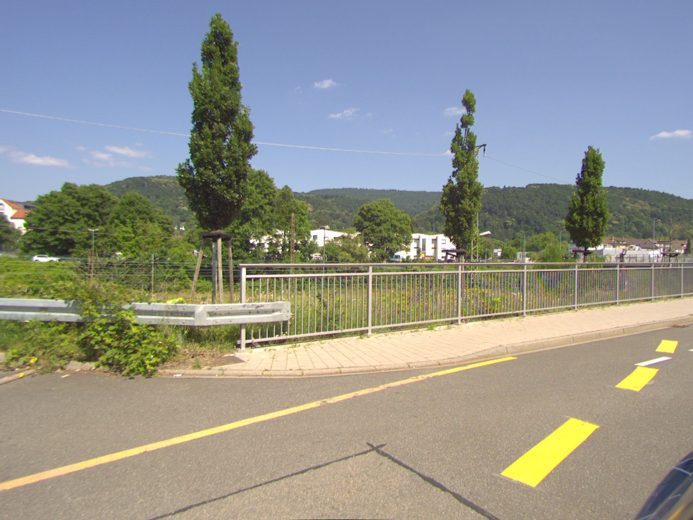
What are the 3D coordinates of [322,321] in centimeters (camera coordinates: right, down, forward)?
(-44, 107, 786)

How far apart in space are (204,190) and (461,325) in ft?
19.2

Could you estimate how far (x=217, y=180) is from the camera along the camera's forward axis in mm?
8157

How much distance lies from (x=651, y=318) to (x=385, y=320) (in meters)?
6.75

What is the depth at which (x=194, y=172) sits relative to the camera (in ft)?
27.9

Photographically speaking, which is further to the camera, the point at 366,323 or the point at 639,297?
the point at 639,297

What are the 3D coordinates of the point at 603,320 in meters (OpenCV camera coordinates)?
(5.86, 1.32, 9.90)

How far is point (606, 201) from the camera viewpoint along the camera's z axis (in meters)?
16.0

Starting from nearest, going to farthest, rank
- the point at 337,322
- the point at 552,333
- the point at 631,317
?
the point at 552,333
the point at 337,322
the point at 631,317

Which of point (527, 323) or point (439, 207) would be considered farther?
point (439, 207)

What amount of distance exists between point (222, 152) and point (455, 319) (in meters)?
6.17

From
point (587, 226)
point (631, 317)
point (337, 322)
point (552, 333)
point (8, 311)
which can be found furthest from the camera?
point (587, 226)

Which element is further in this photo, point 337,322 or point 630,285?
point 630,285

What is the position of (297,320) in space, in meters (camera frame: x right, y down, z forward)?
(-0.86, 1.01, 7.46)

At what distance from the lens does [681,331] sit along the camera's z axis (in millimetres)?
9320

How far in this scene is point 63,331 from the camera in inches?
251

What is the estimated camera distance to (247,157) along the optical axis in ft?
27.6

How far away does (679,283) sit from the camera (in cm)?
1611

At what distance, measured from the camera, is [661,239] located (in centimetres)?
5383

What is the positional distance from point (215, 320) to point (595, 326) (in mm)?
7758

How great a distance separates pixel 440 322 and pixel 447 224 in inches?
147

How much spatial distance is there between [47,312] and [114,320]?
3.47ft

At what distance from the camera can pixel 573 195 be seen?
16.7 m
